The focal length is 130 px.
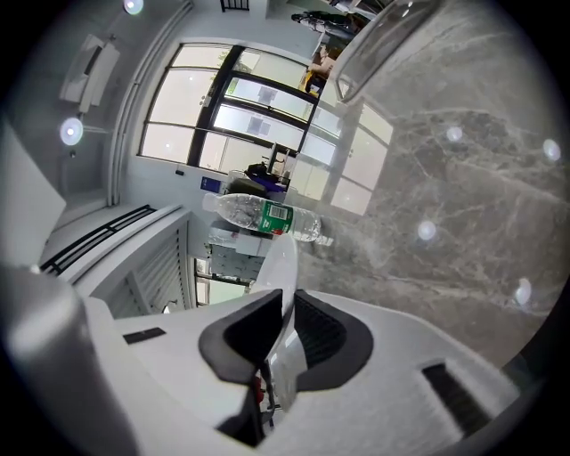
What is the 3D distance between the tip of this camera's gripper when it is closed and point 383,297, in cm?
11.6

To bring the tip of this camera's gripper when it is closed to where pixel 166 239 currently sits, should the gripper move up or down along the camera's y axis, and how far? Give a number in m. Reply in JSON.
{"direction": "down", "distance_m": 0.272}

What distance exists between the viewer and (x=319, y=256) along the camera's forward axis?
261 mm

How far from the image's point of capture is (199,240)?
11.102ft

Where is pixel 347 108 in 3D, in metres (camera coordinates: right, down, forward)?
(0.152, -0.292, 0.256)

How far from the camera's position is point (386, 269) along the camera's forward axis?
125 millimetres

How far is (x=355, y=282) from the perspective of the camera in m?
0.161

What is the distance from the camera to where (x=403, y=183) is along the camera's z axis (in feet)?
0.401

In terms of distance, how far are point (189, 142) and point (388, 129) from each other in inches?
162.58

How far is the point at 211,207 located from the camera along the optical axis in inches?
9.05

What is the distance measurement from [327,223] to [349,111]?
0.276 metres

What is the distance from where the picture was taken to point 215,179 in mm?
2912

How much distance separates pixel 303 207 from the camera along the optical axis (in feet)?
1.310

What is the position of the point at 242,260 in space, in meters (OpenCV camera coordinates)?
(-1.151, 0.923, 3.372)

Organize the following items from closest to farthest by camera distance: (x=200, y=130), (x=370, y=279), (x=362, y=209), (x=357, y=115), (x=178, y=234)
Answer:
1. (x=370, y=279)
2. (x=362, y=209)
3. (x=357, y=115)
4. (x=200, y=130)
5. (x=178, y=234)

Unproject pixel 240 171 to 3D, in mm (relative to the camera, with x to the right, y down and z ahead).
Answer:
(-1071, -1235, 2883)

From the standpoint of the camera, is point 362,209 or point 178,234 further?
point 178,234

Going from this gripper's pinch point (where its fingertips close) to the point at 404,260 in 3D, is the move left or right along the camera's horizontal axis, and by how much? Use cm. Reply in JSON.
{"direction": "right", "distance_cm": 12.6}

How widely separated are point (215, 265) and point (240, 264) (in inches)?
27.79

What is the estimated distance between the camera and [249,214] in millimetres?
232

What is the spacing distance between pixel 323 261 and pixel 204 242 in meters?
3.997

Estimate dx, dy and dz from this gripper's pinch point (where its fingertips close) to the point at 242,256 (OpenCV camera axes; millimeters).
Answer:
(-1121, 737, 3209)

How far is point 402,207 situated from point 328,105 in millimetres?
485

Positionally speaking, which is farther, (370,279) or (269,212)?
(269,212)

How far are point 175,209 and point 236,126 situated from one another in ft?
8.339

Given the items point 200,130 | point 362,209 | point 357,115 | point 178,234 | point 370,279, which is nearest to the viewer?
point 370,279

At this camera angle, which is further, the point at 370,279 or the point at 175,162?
the point at 175,162
